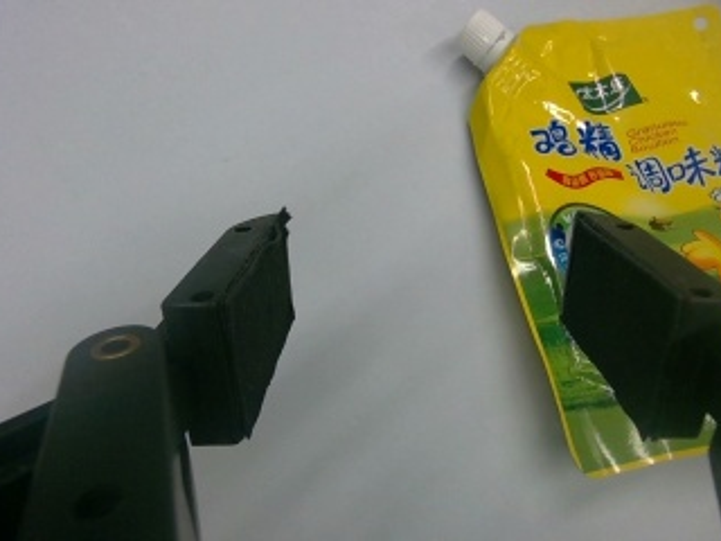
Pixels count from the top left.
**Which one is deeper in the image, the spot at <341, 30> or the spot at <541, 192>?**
the spot at <341, 30>

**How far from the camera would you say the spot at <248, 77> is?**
21.8 cm

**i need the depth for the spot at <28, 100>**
20.4 cm

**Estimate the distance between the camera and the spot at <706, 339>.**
6.8 cm

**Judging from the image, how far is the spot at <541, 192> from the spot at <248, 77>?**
13.5 cm

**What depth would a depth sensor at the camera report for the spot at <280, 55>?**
22.4 cm

